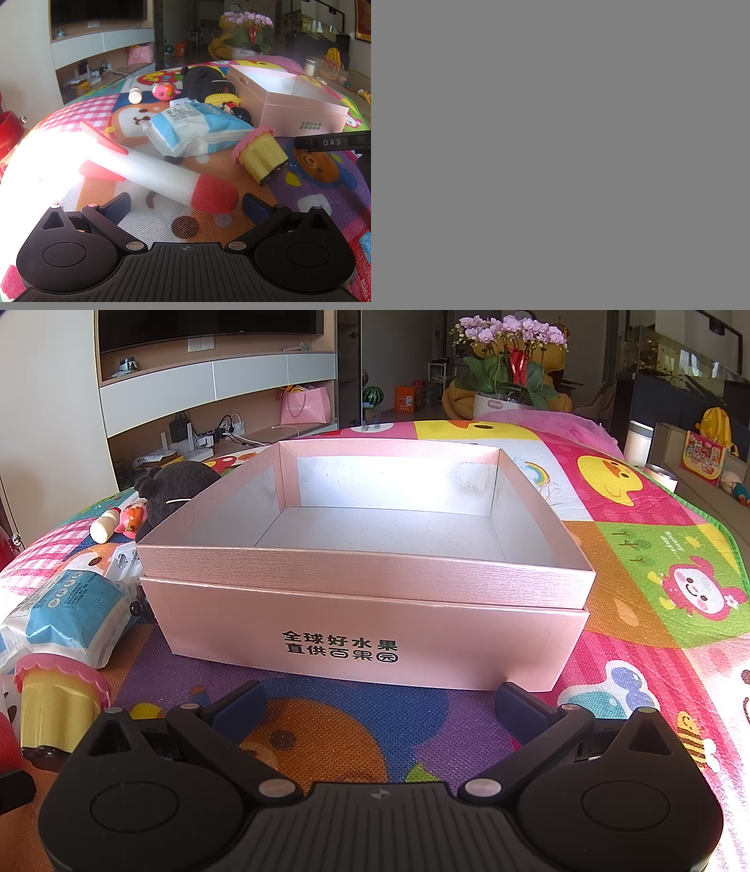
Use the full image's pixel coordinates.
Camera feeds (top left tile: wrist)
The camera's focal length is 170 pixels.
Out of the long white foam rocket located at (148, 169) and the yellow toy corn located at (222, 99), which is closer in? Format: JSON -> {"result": "long white foam rocket"}
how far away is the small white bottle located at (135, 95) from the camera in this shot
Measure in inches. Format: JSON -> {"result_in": 12.3}
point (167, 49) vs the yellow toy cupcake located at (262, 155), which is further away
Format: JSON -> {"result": "point (167, 49)"}
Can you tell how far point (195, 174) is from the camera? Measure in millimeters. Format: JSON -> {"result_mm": 147}
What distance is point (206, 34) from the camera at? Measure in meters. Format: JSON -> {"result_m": 4.807}
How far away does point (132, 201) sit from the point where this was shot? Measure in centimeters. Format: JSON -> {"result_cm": 15.3}
